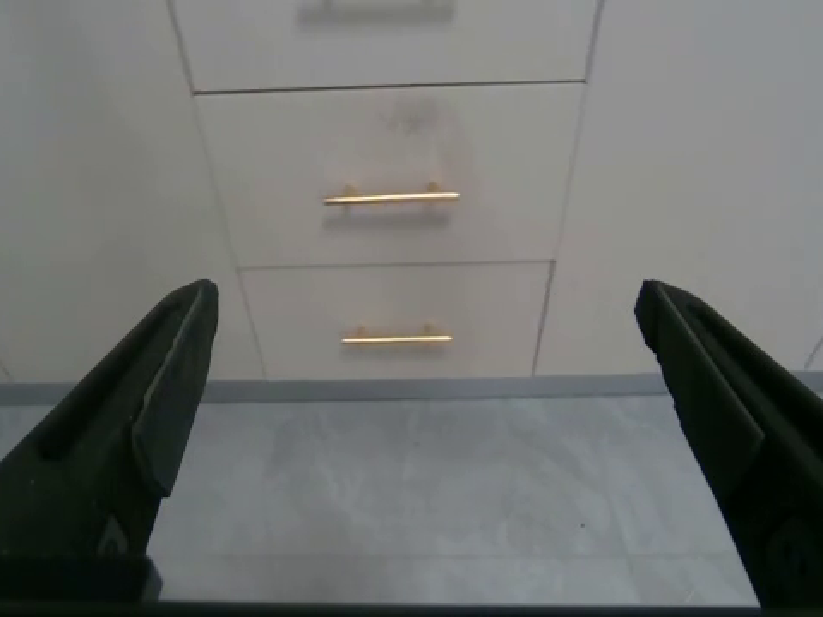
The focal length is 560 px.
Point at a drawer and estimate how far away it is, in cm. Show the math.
Location: (474, 302)
Edge pixels: (255, 324), (540, 319)
Apparent size = √((540 − 255)² + (324 − 319)²) = 285 px
Actual size ≈ 40.8 cm
Depth = focal length × actual size ÷ apparent size = 560 × 40.8 ÷ 285 = 80.2 cm
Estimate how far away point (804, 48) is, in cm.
54.8
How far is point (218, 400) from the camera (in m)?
0.938
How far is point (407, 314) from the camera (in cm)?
79.0
